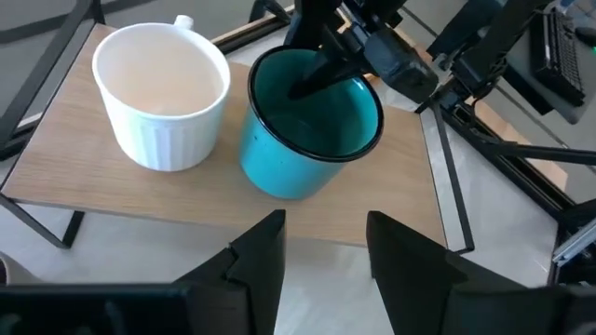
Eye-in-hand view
Side of the white mug at pixel (166, 93) with respect to the end effector: left or right? left
From the wrist camera view, how far is the teal mug at pixel (312, 126) from the fingertips? Measure in centimetres. Leave out the unit. 20.4
If the gripper moves 20 cm in the direction it points, is it still short of the white mug at pixel (166, 93), or not? No
